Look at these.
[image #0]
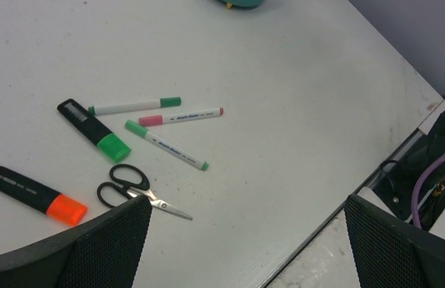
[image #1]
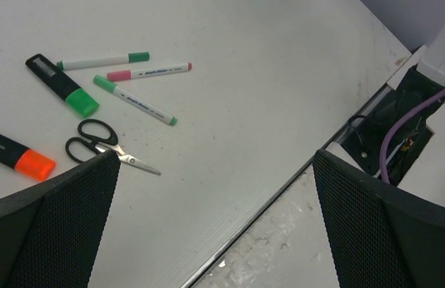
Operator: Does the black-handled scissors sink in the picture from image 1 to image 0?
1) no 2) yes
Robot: 2
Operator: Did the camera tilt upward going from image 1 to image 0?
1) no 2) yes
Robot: 2
